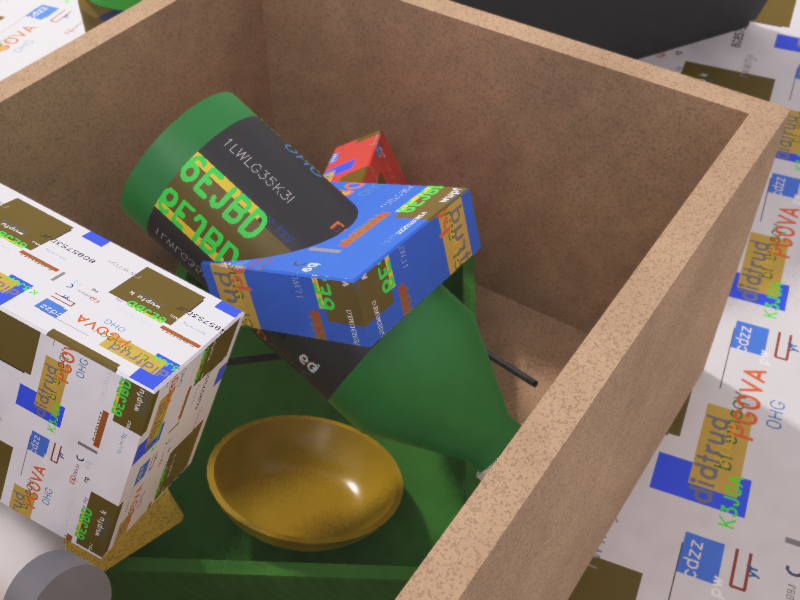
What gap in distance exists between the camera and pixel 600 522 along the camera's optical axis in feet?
1.402

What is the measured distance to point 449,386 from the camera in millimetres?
373

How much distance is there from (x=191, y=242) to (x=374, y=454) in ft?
0.496

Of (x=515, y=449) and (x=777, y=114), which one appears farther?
(x=777, y=114)

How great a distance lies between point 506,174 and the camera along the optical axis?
0.514 meters

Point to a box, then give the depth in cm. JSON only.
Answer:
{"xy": [356, 266], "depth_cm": 34.6}

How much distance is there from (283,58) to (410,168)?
9.7 cm

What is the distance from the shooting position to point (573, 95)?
45.9 cm

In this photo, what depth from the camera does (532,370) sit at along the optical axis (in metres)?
0.531

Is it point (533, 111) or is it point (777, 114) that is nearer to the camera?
point (777, 114)

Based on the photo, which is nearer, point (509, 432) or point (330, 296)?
point (330, 296)

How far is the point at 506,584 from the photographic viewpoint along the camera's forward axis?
11.87 inches

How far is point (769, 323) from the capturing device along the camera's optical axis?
1.841ft

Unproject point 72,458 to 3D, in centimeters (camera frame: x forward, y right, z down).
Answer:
(29.0, -9.8, 4.8)

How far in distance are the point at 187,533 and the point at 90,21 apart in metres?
0.308

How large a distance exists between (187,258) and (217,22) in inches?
7.31

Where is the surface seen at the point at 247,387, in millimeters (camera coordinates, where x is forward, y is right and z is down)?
(519, -82, 47)

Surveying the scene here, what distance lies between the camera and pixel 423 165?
0.545 metres

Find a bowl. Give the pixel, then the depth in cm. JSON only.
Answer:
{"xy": [304, 482], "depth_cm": 46.9}
